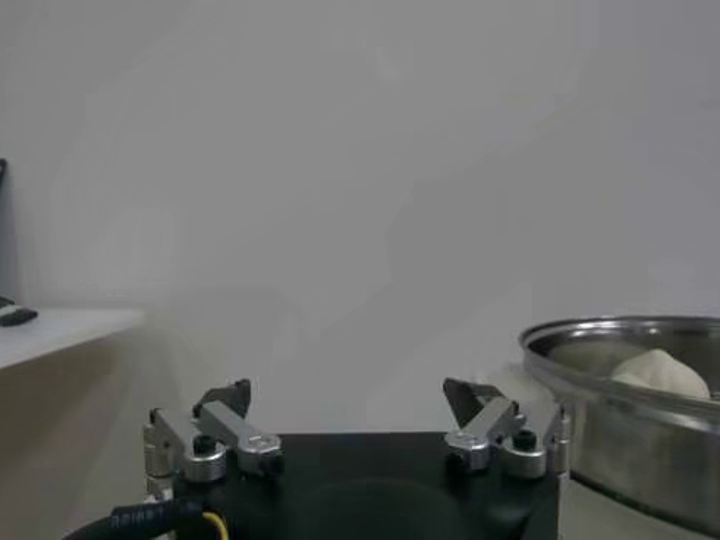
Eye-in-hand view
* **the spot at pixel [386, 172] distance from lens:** 26.3 in
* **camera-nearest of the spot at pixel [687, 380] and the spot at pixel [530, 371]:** the spot at pixel [530, 371]
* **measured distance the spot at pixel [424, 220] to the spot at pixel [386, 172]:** 3.3 in
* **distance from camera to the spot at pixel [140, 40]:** 26.1 in
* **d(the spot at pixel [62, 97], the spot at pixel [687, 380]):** 33.1 in
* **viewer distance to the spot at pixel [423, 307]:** 27.0 in
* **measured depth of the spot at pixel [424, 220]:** 26.5 in
